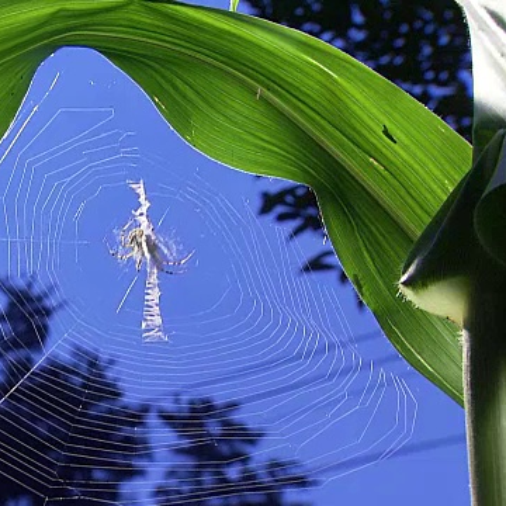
<question>So how far away from us is the spider seen at (145, 250) in this picture? Reply in plain English.</question>
<answer>The range from the camera to the spider seen at (145, 250) is 53.5cm.</answer>
